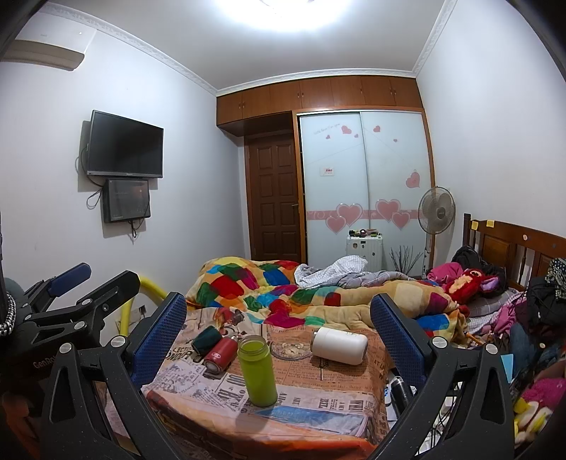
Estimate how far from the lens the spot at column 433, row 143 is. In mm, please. ~1797 millimetres.
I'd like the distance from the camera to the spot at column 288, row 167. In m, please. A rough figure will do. ~3.04 metres.
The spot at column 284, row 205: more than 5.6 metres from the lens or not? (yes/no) No.
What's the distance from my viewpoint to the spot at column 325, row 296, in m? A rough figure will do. ~1.03 metres.
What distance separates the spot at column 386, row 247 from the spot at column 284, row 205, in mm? ~1562 millimetres.
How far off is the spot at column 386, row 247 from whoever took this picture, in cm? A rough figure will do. ~220 centimetres.
